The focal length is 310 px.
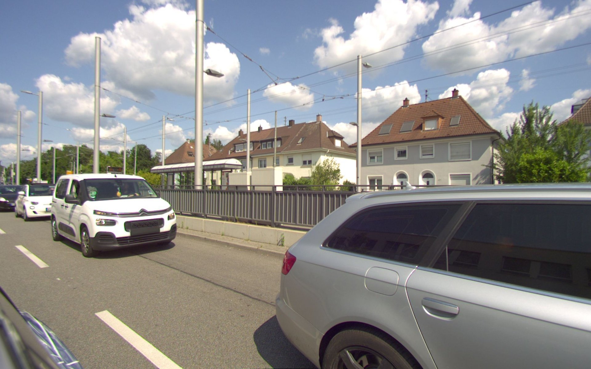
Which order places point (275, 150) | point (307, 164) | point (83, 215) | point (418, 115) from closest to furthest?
point (83, 215), point (418, 115), point (275, 150), point (307, 164)

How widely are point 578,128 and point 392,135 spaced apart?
15.7 meters

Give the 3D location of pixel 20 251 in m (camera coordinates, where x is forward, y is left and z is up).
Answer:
(6.76, 5.96, -1.47)

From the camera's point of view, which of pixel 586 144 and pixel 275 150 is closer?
pixel 586 144

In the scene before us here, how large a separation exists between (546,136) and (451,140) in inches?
280

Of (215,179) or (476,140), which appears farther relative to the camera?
(215,179)

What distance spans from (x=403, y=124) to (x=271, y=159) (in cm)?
1855

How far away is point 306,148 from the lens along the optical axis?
39.4 m

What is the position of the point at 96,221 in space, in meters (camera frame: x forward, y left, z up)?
(6.16, 3.91, -0.74)

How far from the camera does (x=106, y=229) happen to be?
6042mm

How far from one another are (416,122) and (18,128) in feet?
137

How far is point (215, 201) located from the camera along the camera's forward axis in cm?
861

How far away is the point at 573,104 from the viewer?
2520 centimetres

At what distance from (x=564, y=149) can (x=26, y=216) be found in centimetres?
3384

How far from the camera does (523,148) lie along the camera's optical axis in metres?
21.3

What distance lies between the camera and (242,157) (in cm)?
4766

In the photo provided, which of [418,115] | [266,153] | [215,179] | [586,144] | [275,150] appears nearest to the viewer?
[586,144]

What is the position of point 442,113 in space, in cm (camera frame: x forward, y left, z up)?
(3172, -1570, 707)

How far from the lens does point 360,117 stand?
17.7 meters

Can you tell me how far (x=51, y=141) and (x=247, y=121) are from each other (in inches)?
671

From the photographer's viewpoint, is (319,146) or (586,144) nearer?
(586,144)

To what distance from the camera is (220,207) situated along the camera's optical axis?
27.8ft

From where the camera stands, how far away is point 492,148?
27.0 metres
